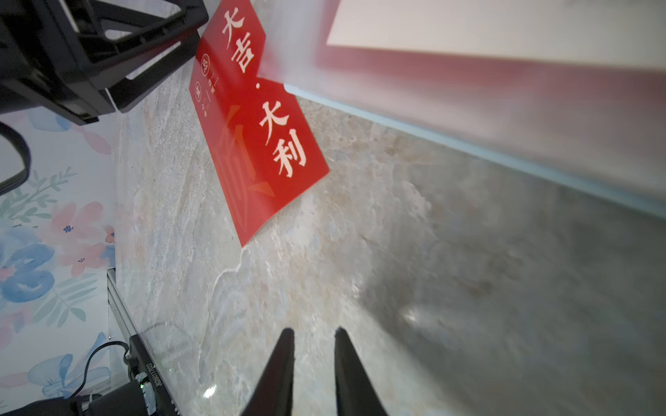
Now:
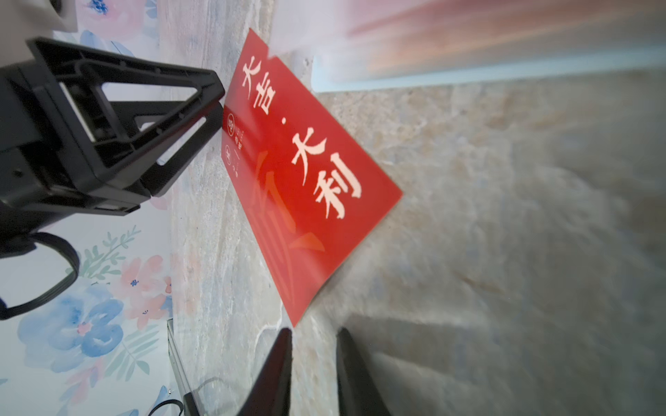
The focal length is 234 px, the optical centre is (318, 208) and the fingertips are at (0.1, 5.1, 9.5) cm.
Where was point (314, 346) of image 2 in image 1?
[267, 282]
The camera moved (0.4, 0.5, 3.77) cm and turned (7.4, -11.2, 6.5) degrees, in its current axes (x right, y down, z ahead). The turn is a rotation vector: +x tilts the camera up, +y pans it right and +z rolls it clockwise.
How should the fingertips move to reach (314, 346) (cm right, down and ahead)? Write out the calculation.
Match in image 1: (267, 282)
Lens distortion: small
With the camera's turn undone = (267, 282) rotated by (-7.4, 11.2, -6.5) degrees = (323, 318)
Shift in y = 318 - 346 = -28 px
Pixels from centre = 318 - 208 = 110 px
Depth = (focal length * move down - pixels from centre * move ahead) / shift = (234 * 0.5 - 110 * 3.77) / (-28) = (117 - 414.7) / (-28) = -297.7 / (-28) = 10.6 cm
Right of the camera: about -0.2 cm
Down from the camera: about 5.9 cm
Offset = (right, down, depth) - fingertips = (-0.2, 5.9, 10.6) - (0.1, 5.1, 9.5) = (-0.3, 0.8, 1.1) cm
Between the fingers? maybe
